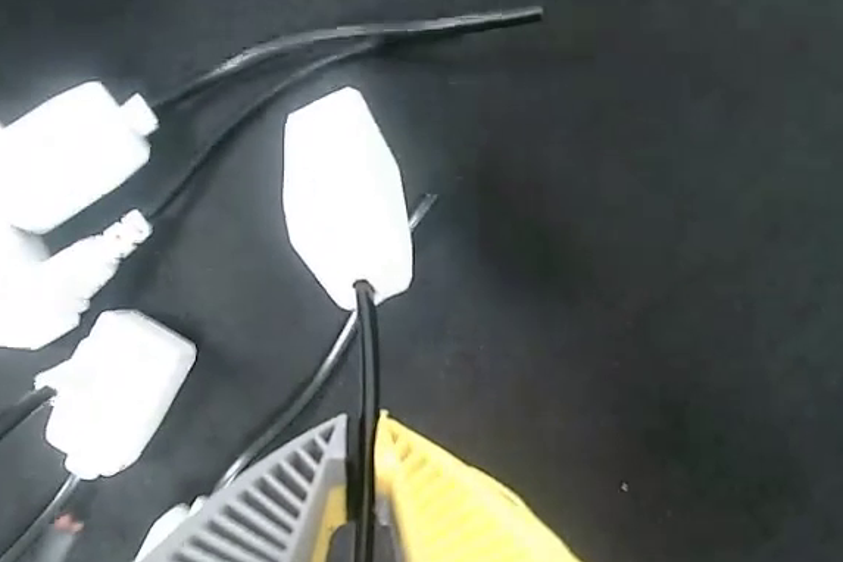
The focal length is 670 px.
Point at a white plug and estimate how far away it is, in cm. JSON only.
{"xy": [118, 386], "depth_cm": 20.9}
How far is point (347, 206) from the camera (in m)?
0.134
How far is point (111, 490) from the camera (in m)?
0.233
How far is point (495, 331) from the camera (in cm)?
22.0
